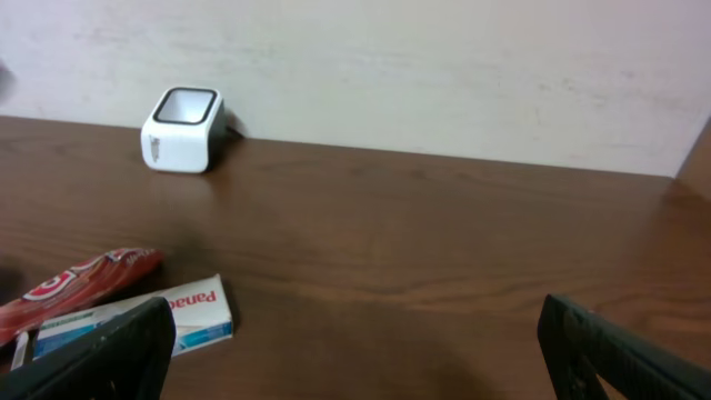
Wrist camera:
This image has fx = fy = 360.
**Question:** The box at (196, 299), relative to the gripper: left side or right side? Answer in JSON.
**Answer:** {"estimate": "left"}

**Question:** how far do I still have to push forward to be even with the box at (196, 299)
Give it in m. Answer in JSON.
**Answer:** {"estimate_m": 0.140}

